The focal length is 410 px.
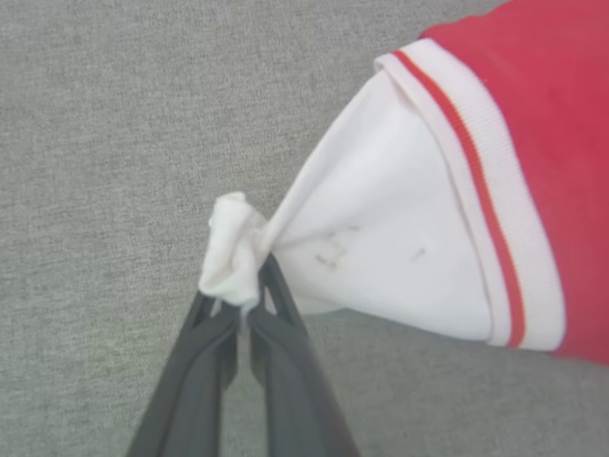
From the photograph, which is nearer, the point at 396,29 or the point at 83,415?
the point at 83,415

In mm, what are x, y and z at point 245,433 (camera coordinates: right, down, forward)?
(-21, 71, 139)

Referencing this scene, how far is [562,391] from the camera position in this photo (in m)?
0.158

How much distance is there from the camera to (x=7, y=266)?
0.142 metres

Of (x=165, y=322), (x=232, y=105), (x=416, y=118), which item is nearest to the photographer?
(x=416, y=118)

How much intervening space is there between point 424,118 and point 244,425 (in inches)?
4.54

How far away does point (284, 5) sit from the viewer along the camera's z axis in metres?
0.194

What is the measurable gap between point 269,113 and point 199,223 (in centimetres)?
5.6

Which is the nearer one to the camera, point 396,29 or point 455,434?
point 455,434

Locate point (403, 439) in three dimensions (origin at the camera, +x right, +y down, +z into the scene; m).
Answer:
(0.034, 0.074, 0.146)

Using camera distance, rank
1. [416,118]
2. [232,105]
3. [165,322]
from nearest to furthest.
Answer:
[416,118] → [165,322] → [232,105]

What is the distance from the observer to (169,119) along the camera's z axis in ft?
0.551

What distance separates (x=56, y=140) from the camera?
0.160 metres

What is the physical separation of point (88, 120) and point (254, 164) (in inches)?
2.90

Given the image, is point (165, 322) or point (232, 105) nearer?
point (165, 322)

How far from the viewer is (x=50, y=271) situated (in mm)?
144

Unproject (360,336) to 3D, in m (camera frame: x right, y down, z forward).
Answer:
(0.020, 0.039, 0.152)

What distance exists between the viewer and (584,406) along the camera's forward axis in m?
0.158

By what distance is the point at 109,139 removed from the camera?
16.2 cm

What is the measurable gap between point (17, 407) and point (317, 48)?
7.36 inches

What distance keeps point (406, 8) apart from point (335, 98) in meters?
0.064

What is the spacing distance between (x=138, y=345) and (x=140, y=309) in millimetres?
13

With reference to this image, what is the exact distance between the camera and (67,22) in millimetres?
181
